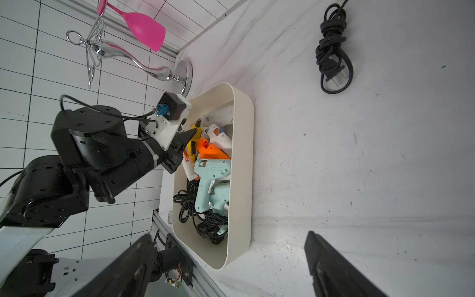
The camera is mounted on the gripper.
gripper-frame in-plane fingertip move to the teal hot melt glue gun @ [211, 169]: 4.4cm left, 10.2cm down
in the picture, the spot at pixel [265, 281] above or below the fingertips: below
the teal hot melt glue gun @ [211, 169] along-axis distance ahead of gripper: 22.7cm
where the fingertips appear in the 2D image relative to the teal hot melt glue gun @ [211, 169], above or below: below
